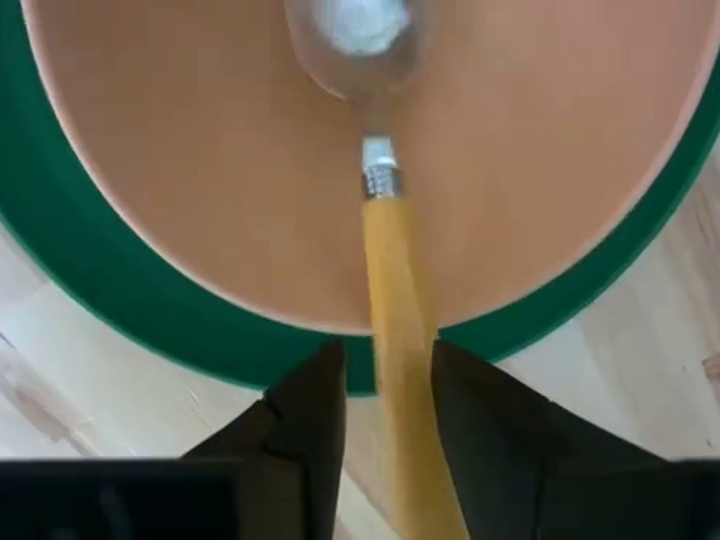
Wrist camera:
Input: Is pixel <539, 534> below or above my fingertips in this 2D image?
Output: Pixel <539, 534> appears below the fingertips in the 2D image.
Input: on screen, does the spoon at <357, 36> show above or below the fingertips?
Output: In the photo, the spoon at <357, 36> is above the fingertips.
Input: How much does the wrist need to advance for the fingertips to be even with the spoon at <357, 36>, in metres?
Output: 0.104 metres more.
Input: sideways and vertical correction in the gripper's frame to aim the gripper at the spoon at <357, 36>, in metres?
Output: Go 0.006 metres left and 0.078 metres up.
